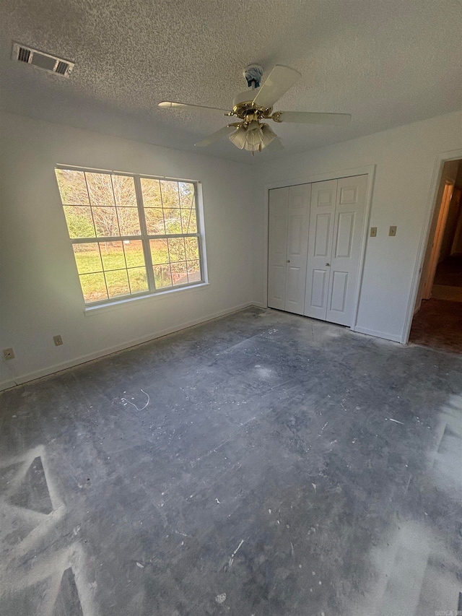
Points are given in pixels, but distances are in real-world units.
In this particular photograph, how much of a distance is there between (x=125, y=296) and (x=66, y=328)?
30.1 inches

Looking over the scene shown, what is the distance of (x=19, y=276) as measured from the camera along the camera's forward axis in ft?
7.80

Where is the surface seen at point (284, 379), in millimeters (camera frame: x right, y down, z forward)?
(540, 717, 2475)

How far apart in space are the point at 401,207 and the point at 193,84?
252 cm

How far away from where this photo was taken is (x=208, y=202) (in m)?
3.71

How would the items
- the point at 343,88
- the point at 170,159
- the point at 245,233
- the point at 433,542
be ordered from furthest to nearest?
the point at 245,233 → the point at 170,159 → the point at 343,88 → the point at 433,542

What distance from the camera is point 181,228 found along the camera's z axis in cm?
359

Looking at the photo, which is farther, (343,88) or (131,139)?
(131,139)

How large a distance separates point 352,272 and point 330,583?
3.15 m

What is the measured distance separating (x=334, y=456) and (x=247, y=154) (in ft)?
12.0

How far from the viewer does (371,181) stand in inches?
118

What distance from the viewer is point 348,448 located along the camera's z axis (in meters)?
1.69

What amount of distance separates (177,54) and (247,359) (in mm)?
2590

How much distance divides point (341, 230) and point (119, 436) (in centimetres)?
349

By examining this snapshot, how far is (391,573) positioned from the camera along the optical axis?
3.53ft

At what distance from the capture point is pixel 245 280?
459 cm

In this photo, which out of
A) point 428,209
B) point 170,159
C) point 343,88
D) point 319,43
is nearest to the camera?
point 319,43

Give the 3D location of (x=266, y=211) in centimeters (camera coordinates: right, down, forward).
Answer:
(59, -163, 418)

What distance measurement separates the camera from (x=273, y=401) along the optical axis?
7.13 feet

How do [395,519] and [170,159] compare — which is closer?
[395,519]

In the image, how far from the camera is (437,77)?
1.79 m

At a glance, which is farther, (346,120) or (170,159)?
(170,159)

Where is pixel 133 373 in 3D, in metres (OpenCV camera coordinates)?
(-1.06, 0.71, 2.67)
